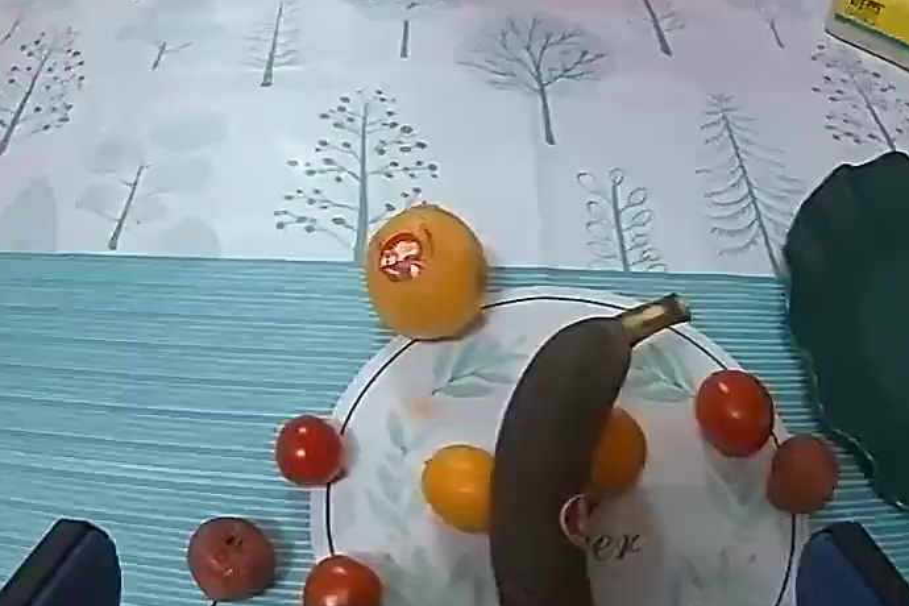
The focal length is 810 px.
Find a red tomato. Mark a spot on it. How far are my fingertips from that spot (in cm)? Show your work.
Where the fingertips would meet: pixel (447, 510), depth ≈ 13.1 cm
Red tomato: pixel (734, 409), depth ≈ 31.3 cm
Forward = object depth − fingertip depth = 31.3 − 13.1 = 18.2 cm
Right of the fingertips ≈ 11.6 cm
Down from the fingertips ≈ 1.0 cm
Total distance = √(forward² + right² + down²) = √(18.2² + 11.6² + 1.0²) = 21.6 cm
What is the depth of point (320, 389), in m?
0.343
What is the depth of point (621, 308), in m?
0.373
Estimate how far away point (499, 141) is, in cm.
43.8
